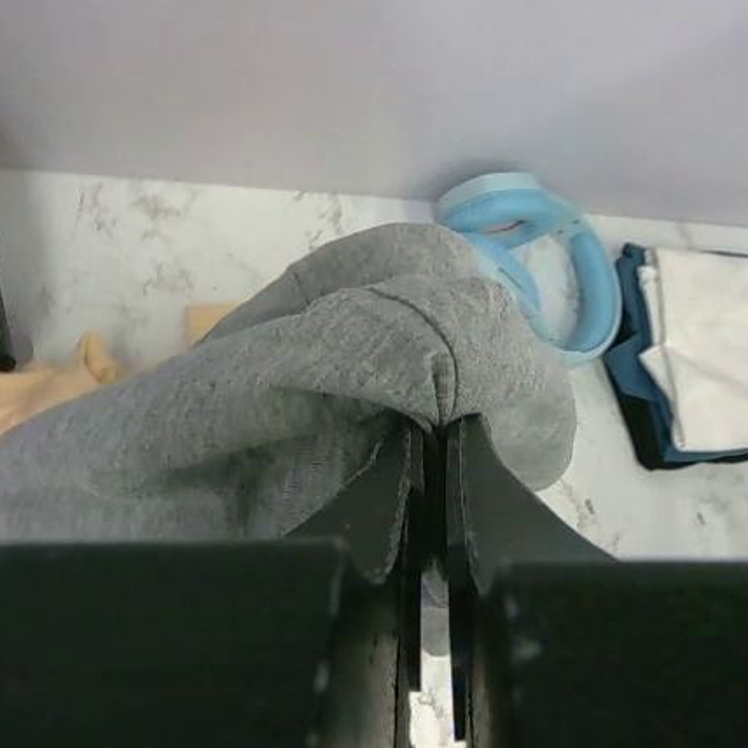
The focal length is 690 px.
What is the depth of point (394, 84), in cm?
53.5
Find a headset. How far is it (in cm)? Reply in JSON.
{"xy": [504, 210], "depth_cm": 61.3}
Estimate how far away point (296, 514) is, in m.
0.142
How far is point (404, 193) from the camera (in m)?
0.684
